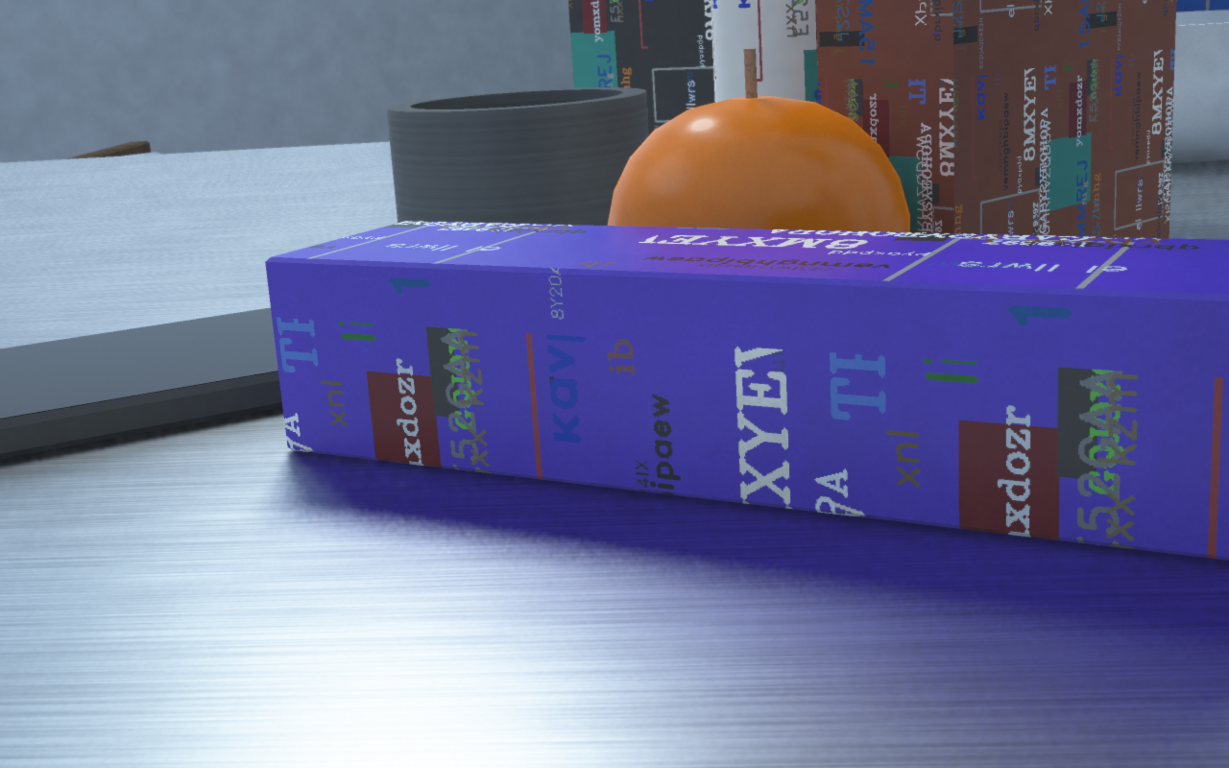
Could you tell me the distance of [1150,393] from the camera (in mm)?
215

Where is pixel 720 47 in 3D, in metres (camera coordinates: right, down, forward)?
(0.030, -0.094, 0.423)

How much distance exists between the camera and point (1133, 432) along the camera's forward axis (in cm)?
21.7

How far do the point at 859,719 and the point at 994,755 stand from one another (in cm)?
1.7

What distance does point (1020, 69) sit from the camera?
13.23 inches

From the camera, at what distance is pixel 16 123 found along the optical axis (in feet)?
10.757

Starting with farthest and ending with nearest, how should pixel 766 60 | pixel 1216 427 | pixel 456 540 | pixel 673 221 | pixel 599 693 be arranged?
1. pixel 766 60
2. pixel 673 221
3. pixel 456 540
4. pixel 1216 427
5. pixel 599 693

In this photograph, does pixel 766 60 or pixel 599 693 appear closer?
pixel 599 693

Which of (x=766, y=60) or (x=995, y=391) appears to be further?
(x=766, y=60)

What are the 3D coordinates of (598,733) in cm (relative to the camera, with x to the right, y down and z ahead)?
(-0.2, 4.1, 17.7)

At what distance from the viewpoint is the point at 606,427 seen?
261 mm

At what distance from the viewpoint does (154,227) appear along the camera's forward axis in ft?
2.066

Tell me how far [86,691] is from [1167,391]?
0.500 ft

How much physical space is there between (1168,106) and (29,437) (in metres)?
0.279

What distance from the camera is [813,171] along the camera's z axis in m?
0.298

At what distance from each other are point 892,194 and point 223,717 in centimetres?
18.0

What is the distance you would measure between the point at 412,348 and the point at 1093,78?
181mm

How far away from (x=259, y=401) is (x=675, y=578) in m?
0.138

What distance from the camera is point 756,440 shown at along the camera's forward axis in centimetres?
24.7

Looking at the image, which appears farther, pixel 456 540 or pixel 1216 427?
pixel 456 540

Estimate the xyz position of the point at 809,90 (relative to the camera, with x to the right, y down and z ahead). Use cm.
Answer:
(5.2, -7.8, 40.1)

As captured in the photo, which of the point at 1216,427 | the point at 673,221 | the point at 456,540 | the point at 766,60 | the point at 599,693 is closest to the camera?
the point at 599,693

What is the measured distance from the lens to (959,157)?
0.326 m
